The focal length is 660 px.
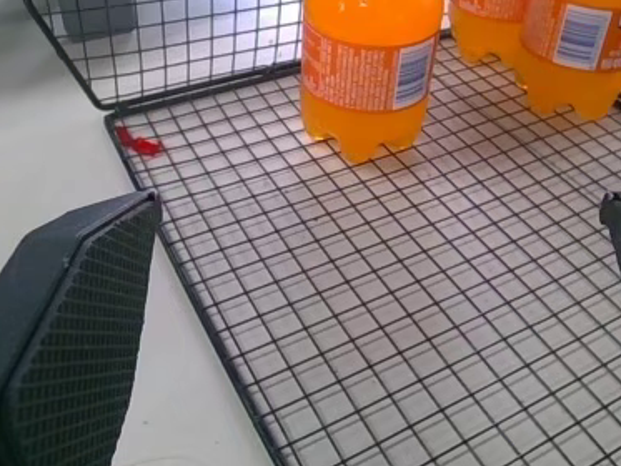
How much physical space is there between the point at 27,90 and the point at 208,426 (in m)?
0.24

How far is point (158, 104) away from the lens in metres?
0.35

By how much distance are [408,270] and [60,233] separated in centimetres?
20.7

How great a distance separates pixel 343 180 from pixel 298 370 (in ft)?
0.35

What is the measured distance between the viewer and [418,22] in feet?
0.89

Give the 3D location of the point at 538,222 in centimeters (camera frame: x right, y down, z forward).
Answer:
(10.3, -0.5, 29.6)

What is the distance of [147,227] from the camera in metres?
0.10

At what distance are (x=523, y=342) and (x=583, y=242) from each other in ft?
0.22

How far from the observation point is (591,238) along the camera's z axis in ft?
0.94

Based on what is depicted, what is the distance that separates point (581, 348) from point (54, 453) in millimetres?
220

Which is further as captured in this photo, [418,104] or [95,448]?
[418,104]

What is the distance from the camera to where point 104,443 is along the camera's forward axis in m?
0.08

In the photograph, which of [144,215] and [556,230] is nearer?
[144,215]

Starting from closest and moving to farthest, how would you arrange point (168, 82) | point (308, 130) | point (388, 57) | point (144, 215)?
point (144, 215), point (388, 57), point (308, 130), point (168, 82)

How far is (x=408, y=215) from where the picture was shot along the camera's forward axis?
0.976 ft

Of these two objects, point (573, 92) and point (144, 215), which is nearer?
point (144, 215)

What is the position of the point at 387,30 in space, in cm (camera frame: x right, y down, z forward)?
(3.2, -8.4, 26.8)

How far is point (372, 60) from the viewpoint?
27.4 cm

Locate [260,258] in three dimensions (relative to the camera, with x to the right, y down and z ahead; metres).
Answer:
(-0.020, 0.010, 0.276)

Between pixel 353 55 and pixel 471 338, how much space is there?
12.4cm

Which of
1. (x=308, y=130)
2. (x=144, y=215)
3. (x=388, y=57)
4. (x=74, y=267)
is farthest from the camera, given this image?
(x=308, y=130)

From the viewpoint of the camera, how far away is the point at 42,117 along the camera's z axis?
347 mm

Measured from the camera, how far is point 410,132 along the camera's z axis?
313 mm
